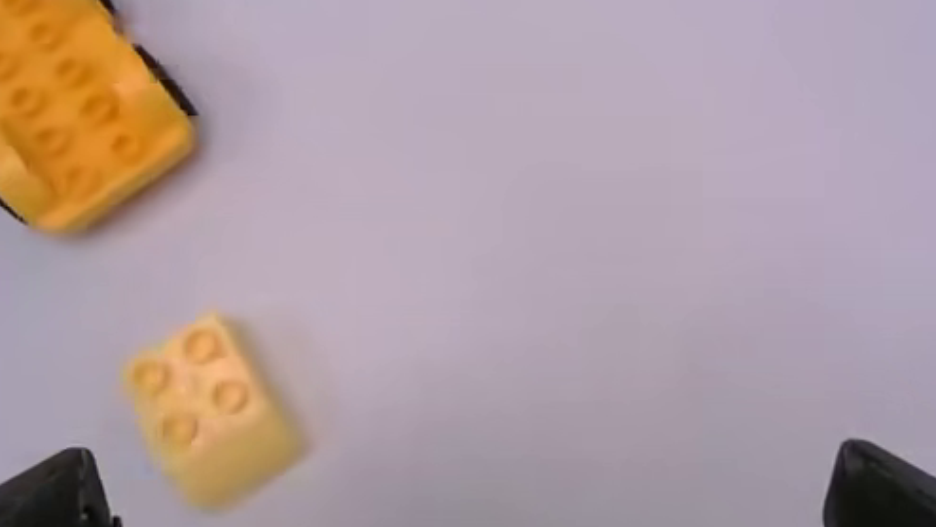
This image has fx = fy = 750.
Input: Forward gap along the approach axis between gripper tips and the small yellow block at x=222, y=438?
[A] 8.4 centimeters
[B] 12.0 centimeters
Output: [A] 8.4 centimeters
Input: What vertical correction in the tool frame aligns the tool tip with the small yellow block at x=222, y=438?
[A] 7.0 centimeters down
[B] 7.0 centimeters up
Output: [A] 7.0 centimeters down
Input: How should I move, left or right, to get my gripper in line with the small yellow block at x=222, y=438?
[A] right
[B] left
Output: [B] left
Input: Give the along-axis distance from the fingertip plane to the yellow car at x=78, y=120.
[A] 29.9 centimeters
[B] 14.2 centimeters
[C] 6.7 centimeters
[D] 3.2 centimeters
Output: [B] 14.2 centimeters
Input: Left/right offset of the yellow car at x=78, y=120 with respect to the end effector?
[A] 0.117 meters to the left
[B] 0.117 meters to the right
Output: [A] 0.117 meters to the left
